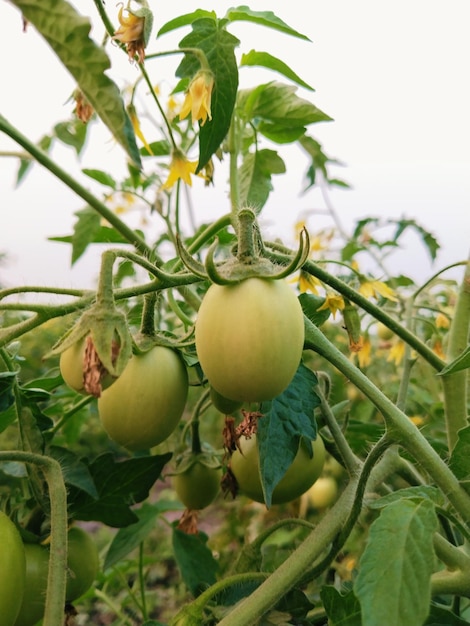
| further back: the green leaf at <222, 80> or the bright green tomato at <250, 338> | The green leaf |
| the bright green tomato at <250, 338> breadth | 44 mm |
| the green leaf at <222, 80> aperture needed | 26 mm |
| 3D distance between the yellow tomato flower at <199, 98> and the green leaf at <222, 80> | 13 mm |
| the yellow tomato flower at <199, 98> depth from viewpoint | 420 mm |
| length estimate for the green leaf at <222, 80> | 67 mm |
